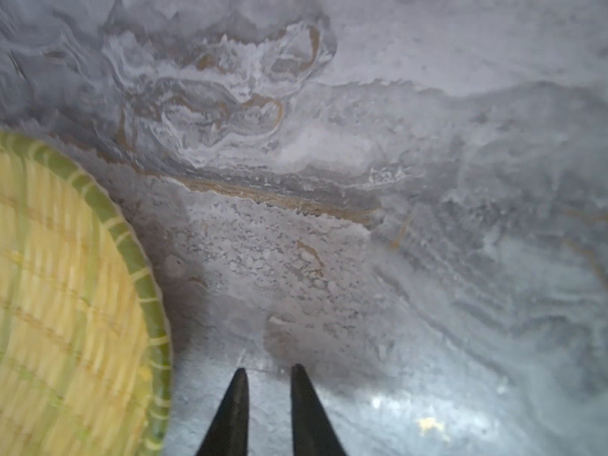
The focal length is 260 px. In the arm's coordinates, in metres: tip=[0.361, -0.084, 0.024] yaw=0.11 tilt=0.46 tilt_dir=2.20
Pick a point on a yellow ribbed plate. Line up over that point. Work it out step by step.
Yellow ribbed plate: pixel (22, 301)
Where the gripper would land: (276, 359)
Error right in the image ≈ -0.133 m
Error up in the image ≈ 0.017 m
Image right, in the arm's axes = (cos(yaw), sin(yaw)) = (cos(0.11), sin(0.11)) = (0.994, 0.110)
Image up, in the arm's axes = (-sin(yaw), cos(yaw)) = (-0.110, 0.994)
Move = error right × image right + error up × image up = -0.133 × (0.994, 0.110) + 0.017 × (-0.110, 0.994) = (-0.134, 0.002) m
New position = tip + move = (0.361, -0.084) + (-0.134, 0.002) = (0.227, -0.082) m
Length of the move = √((-0.134)² + 0.002²) = 0.134 m
Lined up to begin with (within 0.02 m)? 0.134 ≥ 0.02, so no
